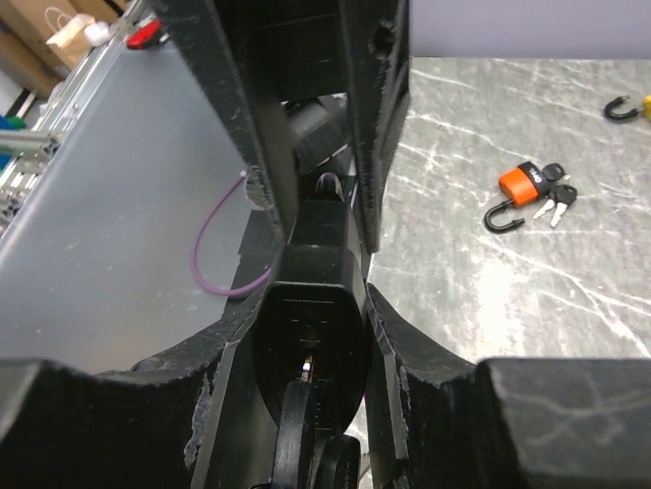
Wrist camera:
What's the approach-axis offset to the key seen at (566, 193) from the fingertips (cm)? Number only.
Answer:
26.0
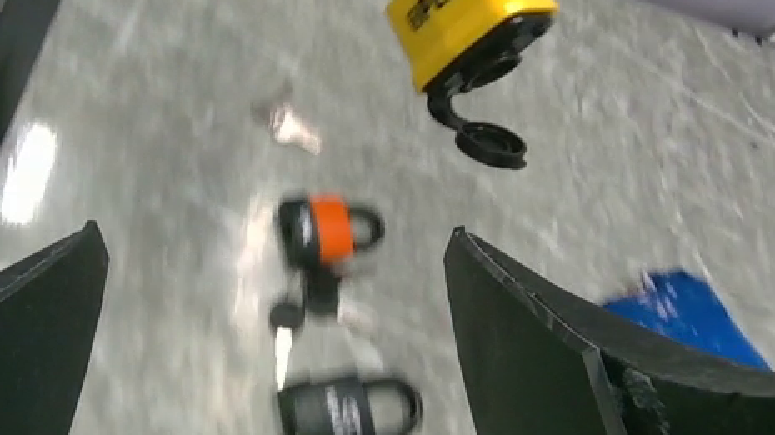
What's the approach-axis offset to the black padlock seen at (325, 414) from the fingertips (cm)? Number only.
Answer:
5.1
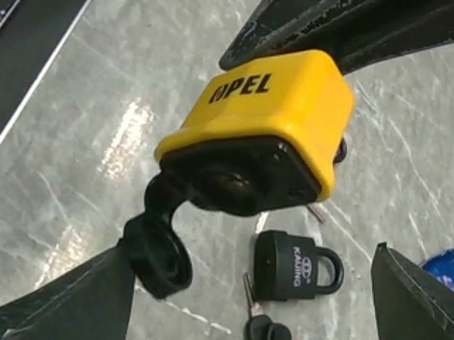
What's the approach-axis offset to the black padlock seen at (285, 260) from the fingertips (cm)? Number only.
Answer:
16.3
